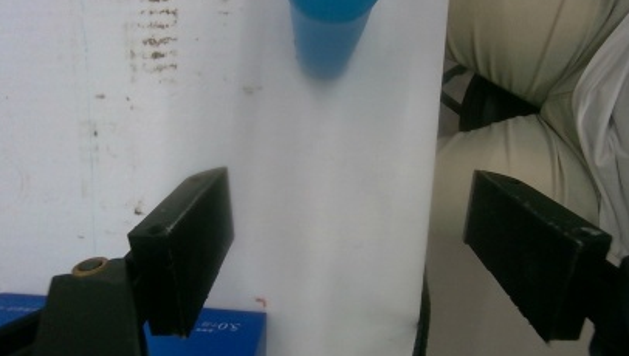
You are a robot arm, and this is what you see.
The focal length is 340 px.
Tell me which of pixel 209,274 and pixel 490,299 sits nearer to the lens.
pixel 209,274
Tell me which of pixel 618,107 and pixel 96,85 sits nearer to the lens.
pixel 96,85
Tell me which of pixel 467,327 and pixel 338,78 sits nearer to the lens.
pixel 338,78
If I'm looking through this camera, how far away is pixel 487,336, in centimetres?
~100.8 centimetres
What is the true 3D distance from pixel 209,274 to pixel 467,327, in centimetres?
~112.5 centimetres
